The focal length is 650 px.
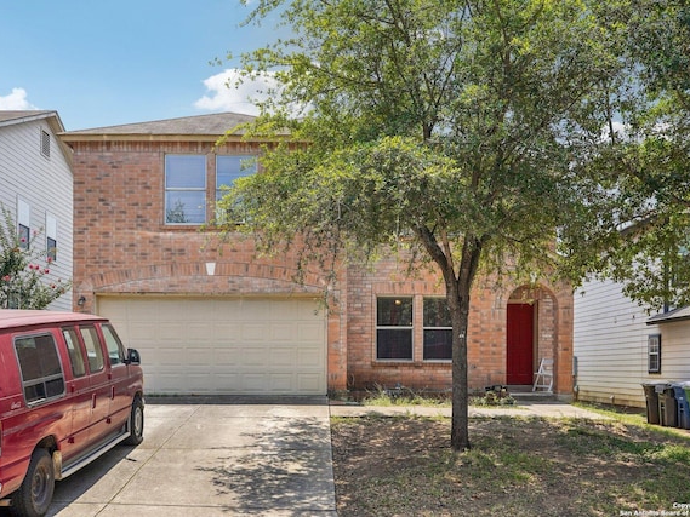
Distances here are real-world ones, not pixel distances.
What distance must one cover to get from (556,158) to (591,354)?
15206mm

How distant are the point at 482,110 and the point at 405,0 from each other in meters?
1.96

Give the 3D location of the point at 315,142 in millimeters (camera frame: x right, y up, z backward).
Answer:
(-434, 1735, -9659)

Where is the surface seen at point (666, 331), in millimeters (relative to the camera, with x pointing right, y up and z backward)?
(8090, -1832, -16444)

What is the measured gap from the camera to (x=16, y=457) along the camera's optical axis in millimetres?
5570

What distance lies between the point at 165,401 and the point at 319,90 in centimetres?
714

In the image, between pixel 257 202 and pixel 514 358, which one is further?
pixel 514 358

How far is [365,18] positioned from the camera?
880 cm

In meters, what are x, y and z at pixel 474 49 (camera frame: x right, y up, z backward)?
(1.68, 2.71, -8.41)

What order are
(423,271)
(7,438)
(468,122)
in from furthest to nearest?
(423,271) → (468,122) → (7,438)

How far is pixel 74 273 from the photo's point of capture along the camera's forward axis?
1357 centimetres

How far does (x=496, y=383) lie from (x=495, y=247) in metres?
5.26

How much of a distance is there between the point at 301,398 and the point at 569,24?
8687 millimetres

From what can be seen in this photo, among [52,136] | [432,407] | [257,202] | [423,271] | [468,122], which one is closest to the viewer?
[468,122]

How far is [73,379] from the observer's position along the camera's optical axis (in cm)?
674

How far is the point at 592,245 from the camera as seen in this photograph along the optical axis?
948 cm

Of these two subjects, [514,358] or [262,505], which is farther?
[514,358]

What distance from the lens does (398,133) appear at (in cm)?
834

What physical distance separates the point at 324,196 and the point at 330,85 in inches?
113

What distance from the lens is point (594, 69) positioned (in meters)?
7.62

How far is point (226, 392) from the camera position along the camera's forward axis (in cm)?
1378

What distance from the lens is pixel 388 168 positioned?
716 cm

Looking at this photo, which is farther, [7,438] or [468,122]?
[468,122]
